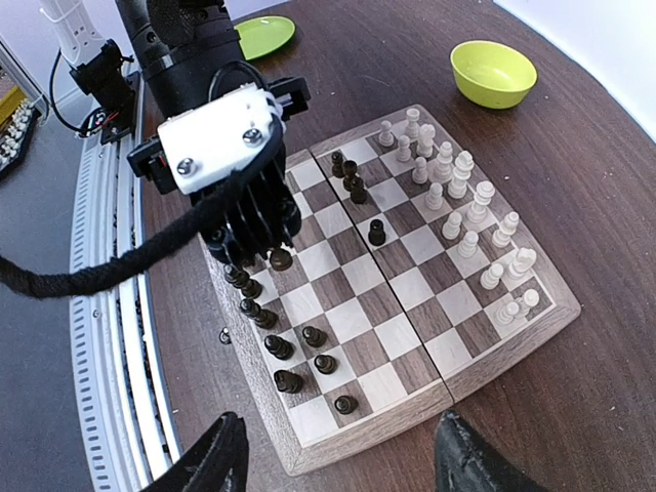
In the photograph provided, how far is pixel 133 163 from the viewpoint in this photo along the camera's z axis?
0.153 meters

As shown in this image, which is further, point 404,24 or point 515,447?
point 404,24

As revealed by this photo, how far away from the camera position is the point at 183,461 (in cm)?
6.3

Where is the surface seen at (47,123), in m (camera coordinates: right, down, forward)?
(-0.647, -0.272, 0.571)

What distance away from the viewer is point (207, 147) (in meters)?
0.116

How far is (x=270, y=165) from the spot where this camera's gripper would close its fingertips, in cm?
8.5

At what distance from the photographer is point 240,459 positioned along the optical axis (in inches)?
3.42

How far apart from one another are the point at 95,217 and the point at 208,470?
464mm

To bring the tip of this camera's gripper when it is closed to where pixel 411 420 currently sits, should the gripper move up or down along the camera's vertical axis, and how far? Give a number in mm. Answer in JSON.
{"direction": "down", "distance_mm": 79}

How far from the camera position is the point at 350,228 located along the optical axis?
0.317 meters

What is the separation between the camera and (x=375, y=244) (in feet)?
0.996

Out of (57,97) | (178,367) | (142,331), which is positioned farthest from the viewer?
(57,97)

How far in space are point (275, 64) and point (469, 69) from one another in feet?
0.969

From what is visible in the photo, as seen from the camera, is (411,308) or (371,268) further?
(371,268)

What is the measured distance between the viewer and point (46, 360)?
12.56 inches

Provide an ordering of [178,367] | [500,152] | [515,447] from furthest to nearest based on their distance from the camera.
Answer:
[500,152] > [178,367] > [515,447]

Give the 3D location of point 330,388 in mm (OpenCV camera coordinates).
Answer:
(-2, 113, 257)

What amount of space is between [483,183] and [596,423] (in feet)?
0.804

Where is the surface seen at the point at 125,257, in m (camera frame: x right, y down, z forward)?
(-0.053, 0.004, 0.078)

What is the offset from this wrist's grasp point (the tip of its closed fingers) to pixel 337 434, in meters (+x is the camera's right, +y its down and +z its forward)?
(0.002, 0.091, 0.148)

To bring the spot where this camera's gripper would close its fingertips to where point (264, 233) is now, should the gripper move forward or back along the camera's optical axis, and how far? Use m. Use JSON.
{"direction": "forward", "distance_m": 0.021}

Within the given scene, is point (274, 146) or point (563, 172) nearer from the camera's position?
point (274, 146)

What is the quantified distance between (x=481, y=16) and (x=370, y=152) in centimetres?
42.6

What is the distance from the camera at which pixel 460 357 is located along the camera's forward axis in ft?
0.827

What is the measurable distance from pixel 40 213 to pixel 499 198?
2.162 feet

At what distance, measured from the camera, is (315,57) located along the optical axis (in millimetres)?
489

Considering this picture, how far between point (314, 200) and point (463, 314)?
0.174 metres
